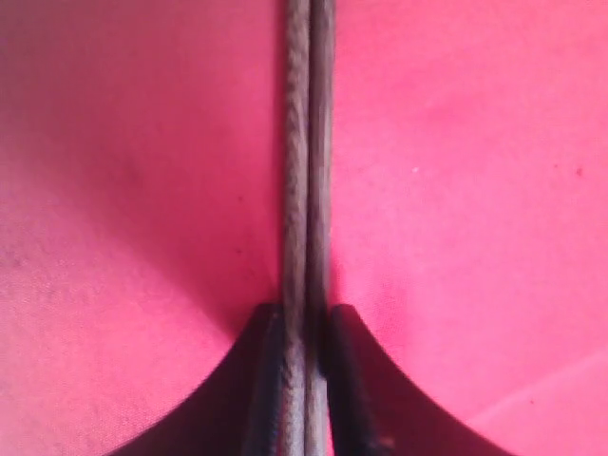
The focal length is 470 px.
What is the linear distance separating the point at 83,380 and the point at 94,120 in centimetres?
6.8

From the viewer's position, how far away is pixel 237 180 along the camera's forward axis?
121 millimetres

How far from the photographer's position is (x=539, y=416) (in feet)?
0.492

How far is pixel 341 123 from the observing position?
0.121 metres

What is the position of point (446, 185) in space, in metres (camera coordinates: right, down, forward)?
(0.040, -0.007, 0.129)

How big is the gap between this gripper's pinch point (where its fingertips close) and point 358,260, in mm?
26

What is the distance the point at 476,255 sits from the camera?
0.444 feet

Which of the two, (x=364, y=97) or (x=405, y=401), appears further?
(x=364, y=97)

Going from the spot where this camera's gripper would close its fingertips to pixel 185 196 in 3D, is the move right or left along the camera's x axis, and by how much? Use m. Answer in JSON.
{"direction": "left", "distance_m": 0.029}

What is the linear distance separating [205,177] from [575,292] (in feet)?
0.376

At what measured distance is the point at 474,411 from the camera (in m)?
0.146

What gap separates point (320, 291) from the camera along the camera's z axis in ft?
0.423

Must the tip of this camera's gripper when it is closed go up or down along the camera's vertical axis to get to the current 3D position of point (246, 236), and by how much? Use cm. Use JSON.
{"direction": "up", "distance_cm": 2.5}

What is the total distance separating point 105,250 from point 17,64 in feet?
0.155

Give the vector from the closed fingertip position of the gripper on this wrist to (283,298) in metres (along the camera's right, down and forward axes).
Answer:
(-0.005, -0.007, 0.009)

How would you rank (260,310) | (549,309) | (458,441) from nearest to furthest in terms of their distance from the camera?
1. (458,441)
2. (260,310)
3. (549,309)

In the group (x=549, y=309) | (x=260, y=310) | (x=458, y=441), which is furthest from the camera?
(x=549, y=309)

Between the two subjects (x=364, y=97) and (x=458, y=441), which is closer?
(x=458, y=441)

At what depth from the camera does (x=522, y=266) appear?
0.454 ft

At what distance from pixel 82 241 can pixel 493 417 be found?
131mm

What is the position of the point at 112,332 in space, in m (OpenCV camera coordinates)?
(-0.050, 0.032, 0.124)

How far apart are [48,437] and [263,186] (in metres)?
0.088

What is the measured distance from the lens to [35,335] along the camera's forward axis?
12.1 cm

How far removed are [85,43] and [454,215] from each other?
0.338ft

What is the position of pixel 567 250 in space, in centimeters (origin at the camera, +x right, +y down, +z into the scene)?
(7.8, 1.2, 14.0)

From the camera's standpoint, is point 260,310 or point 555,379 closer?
point 260,310

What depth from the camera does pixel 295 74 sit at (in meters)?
0.117
